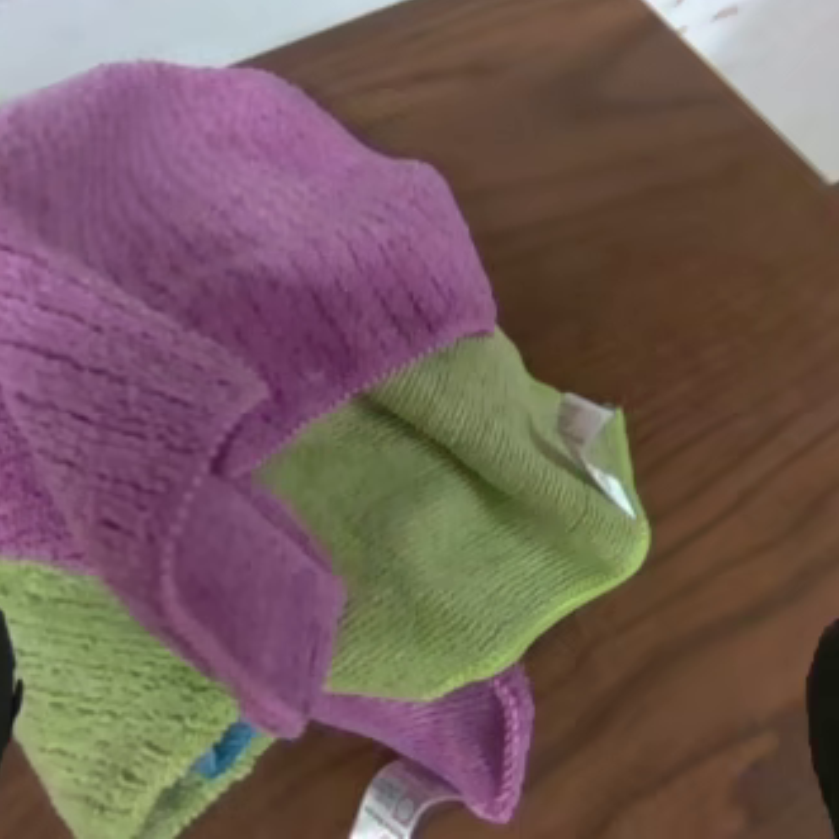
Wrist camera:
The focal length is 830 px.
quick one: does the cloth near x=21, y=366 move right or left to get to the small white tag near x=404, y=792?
right
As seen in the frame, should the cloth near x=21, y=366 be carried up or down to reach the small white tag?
down
